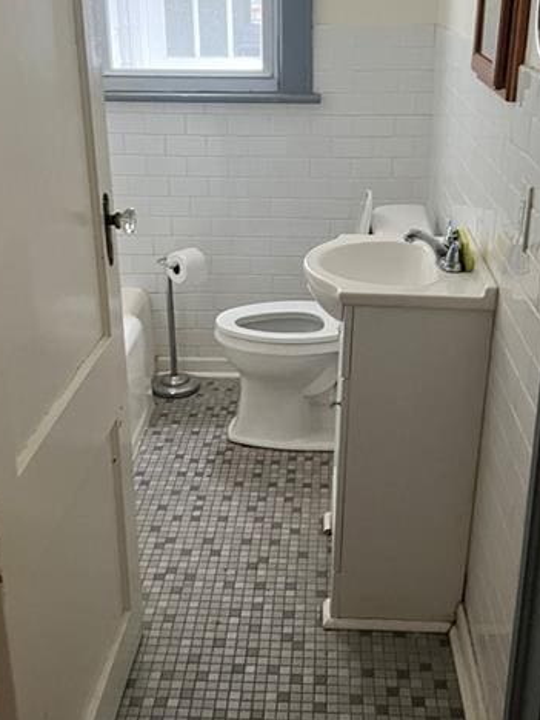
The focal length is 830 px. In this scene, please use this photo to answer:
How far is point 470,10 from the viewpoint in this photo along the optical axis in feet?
7.29

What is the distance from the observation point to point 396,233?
2.62 meters

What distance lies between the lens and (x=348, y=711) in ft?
6.20

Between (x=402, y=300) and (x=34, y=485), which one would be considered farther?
(x=402, y=300)

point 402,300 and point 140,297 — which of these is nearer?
point 402,300

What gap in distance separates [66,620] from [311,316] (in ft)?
5.69

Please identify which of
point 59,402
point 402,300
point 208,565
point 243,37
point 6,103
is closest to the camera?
point 6,103

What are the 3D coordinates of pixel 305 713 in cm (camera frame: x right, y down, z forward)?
(8, 78, 189)

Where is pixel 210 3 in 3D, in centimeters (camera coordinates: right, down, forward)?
(-23, -135, 308)

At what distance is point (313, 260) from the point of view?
2.14 meters

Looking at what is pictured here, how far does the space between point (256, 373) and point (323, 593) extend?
85 cm

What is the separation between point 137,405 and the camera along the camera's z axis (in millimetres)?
3030

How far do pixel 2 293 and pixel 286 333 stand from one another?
6.30 feet

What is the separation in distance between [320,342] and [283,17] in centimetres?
121

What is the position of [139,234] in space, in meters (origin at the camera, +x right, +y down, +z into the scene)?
(-0.52, -0.50, 3.29)

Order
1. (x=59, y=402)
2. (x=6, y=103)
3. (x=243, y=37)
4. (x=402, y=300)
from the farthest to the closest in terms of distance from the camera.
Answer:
(x=243, y=37)
(x=402, y=300)
(x=59, y=402)
(x=6, y=103)

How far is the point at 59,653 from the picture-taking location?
4.77 feet

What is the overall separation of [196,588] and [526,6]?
5.37ft

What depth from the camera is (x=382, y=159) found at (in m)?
3.11

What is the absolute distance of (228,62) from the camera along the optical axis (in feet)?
10.3

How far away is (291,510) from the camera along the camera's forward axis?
8.62 ft

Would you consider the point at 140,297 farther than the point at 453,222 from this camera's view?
Yes

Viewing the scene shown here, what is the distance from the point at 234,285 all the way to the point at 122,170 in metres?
0.63
